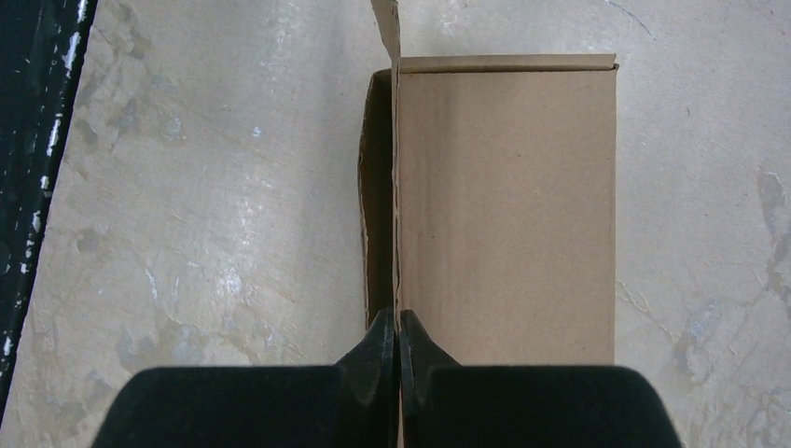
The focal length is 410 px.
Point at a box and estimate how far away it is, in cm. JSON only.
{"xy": [487, 140], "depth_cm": 16.1}
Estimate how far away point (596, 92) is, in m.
0.160
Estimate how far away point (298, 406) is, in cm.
3.2
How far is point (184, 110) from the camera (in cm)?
21.1
